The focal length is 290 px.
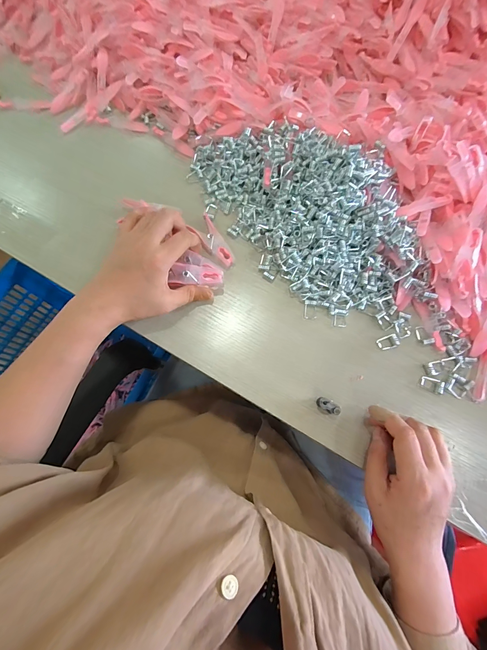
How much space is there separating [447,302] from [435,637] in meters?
0.307

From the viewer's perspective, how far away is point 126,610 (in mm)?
150

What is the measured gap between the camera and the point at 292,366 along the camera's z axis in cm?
32.9

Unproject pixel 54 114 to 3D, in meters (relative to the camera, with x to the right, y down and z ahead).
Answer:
(-0.275, -0.308, 0.430)

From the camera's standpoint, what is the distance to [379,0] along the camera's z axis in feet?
1.428

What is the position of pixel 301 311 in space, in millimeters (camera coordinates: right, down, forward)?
(68, -16, 349)

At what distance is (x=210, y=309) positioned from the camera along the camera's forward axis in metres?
0.350

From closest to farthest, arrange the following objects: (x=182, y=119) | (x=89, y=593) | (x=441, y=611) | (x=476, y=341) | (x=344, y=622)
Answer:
(x=89, y=593), (x=344, y=622), (x=441, y=611), (x=476, y=341), (x=182, y=119)

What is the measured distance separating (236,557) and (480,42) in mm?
658

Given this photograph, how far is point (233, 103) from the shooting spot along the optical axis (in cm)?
40.7

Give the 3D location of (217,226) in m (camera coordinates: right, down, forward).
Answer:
(-0.033, -0.129, 0.384)

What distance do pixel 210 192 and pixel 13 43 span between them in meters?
0.424

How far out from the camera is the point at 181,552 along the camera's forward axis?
18.7cm

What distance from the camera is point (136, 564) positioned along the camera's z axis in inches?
6.81

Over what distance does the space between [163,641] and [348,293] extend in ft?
1.061

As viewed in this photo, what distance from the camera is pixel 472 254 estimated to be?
1.125 ft

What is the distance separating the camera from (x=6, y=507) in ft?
0.662

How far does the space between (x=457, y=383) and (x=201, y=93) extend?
0.510 meters

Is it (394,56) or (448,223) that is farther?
(394,56)

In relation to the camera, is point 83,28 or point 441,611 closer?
point 441,611

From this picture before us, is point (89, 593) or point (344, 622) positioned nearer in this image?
point (89, 593)

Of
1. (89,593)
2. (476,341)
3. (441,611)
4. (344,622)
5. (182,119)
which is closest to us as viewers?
(89,593)

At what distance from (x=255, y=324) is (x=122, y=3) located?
499mm
